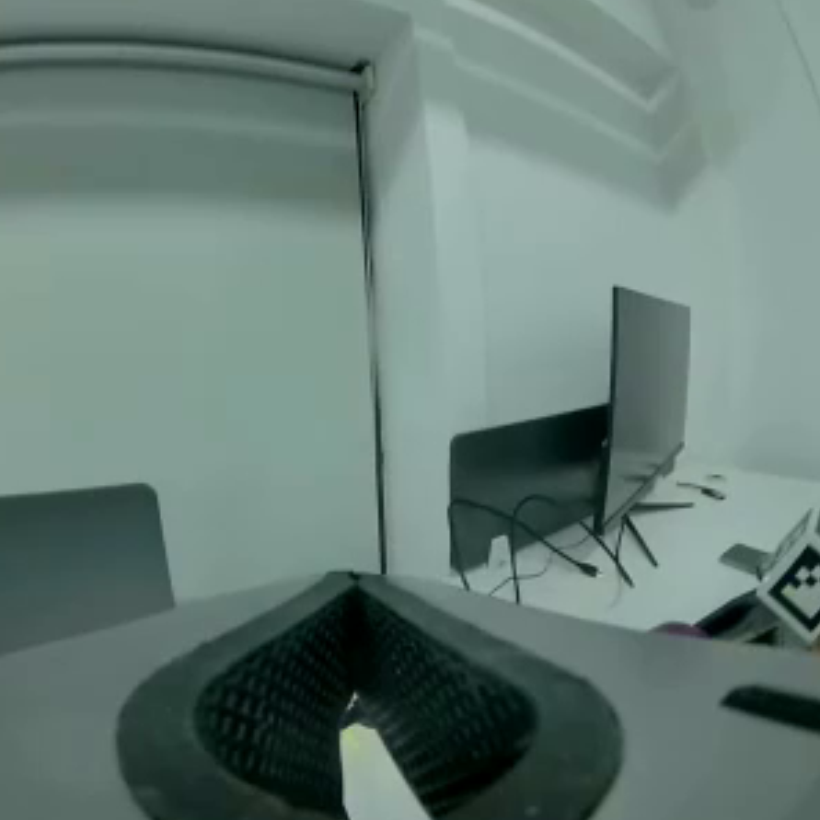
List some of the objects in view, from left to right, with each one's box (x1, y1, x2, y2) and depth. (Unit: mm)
grey desk divider panel: [447, 406, 610, 569]; 739 mm
black computer monitor: [594, 287, 690, 533]; 636 mm

